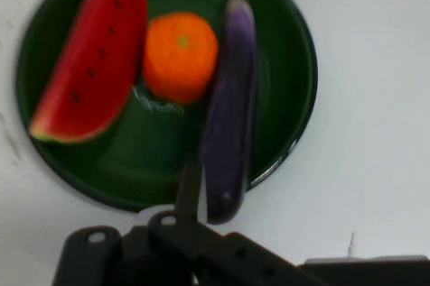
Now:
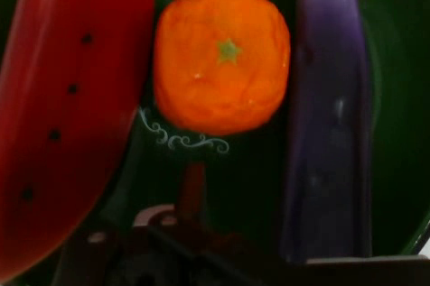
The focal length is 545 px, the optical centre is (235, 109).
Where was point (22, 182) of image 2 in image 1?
[74, 88]
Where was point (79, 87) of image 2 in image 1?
[105, 54]
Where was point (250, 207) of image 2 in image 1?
[193, 146]
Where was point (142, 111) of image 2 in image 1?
[134, 88]
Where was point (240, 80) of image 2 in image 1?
[188, 56]
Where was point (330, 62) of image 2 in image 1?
[236, 55]
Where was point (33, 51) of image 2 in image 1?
[88, 26]
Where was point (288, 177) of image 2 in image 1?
[210, 106]
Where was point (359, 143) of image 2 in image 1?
[248, 91]
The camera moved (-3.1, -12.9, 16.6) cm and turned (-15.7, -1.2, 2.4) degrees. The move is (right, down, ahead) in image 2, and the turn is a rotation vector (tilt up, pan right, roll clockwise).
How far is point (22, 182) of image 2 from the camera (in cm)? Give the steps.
In image 1: (74, 88)
Lens distortion: small
Without the rotation = (74, 88) rotated by (15.7, 1.2, -2.4) degrees = (75, -59)
Shift in y = -59 - 182 = -241 px
Pixels from centre = -59 - 109 = -168 px
Depth = (focal length × move down - pixels from centre × move ahead) / shift = (545 × (-12.9) - (-168) × 16.6) / (-241) = (-7030.5 - (-2788.8)) / (-241) = -4241.7 / (-241) = 17.6 cm
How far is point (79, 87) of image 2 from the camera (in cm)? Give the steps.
In image 1: (105, 54)
Lens distortion: small
Without the rotation = (105, 54) rotated by (15.7, 1.2, -2.4) degrees = (103, -99)
Shift in y = -99 - 87 = -186 px
Pixels from centre = -99 - 109 = -208 px
Depth = (focal length × move down - pixels from centre × move ahead) / shift = (545 × (-12.9) - (-208) × 16.6) / (-186) = (-7030.5 - (-3452.8)) / (-186) = -3577.7 / (-186) = 19.2 cm
